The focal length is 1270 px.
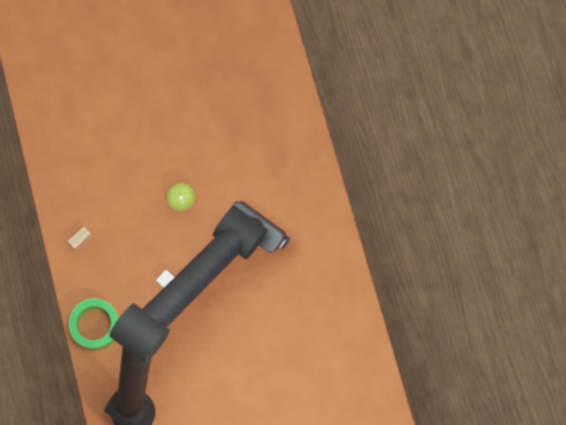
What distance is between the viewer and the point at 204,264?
2298 millimetres

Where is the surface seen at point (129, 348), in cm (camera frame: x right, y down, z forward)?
(-26.1, 23.1, 217.1)

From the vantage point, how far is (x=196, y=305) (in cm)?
280.4

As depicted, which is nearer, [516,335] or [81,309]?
[81,309]

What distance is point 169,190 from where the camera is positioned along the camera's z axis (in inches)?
111.03

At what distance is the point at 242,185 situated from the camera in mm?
2869

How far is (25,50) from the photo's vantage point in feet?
9.631

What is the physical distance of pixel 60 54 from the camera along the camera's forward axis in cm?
293.5

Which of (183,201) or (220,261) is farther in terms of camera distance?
(183,201)

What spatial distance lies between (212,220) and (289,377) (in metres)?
0.389

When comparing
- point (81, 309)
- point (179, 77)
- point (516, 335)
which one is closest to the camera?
point (81, 309)

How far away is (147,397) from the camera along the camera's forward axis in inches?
107.10

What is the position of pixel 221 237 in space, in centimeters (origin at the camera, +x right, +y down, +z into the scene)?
(-11.3, 4.7, 235.4)

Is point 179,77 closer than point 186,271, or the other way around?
point 186,271

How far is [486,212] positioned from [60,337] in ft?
4.100

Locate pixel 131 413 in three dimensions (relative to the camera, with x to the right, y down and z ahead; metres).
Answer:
(-0.307, 0.405, 2.576)

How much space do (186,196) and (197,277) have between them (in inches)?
21.80

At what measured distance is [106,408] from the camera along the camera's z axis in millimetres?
2624

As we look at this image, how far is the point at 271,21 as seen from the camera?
2.962 m

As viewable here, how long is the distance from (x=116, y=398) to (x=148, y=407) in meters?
0.068

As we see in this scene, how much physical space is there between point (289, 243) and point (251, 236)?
0.476 metres

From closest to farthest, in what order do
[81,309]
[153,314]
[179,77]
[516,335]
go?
1. [153,314]
2. [81,309]
3. [179,77]
4. [516,335]

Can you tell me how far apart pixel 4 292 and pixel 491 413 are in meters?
1.387
